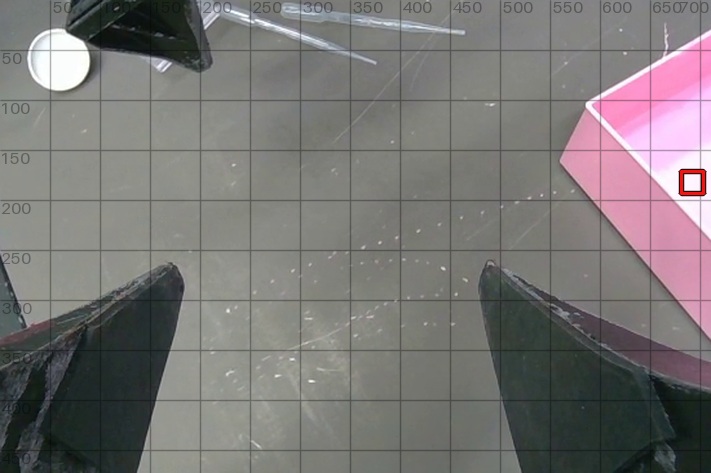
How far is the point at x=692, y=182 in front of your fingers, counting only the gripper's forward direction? 0.143 m more.
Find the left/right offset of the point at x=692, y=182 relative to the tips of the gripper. Approximately 0.232 m to the right.
